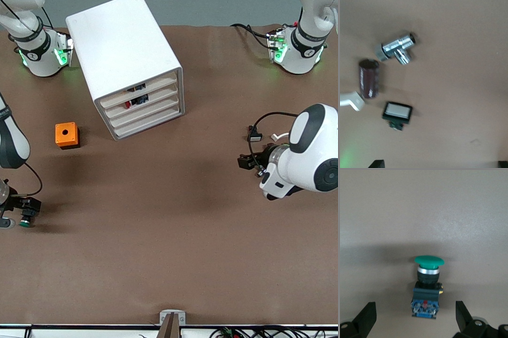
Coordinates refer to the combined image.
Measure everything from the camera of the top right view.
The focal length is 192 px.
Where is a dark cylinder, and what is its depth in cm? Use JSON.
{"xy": [369, 78], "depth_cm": 29.2}
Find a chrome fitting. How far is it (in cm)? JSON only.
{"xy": [398, 48], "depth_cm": 26.5}
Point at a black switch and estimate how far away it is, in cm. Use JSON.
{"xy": [398, 112], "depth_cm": 34.3}
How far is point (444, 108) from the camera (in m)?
0.36
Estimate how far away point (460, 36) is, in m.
0.27
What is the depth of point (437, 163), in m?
0.49
